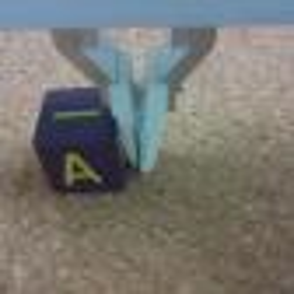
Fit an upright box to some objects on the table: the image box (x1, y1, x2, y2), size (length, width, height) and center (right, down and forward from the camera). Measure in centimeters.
- dark purple cube: [35, 88, 126, 192]; [3.6, 3.0, 4.1]; [-2.8, -0.1, 16.9] cm

